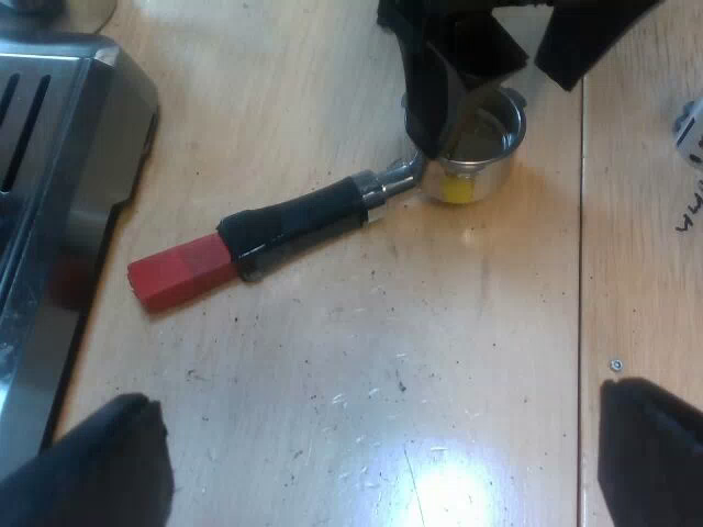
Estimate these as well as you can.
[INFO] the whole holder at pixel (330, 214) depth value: 33cm.
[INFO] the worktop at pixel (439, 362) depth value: 32cm.
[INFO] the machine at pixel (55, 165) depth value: 31cm.
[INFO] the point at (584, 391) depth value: 31cm.
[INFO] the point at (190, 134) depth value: 38cm.
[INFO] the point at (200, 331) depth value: 33cm.
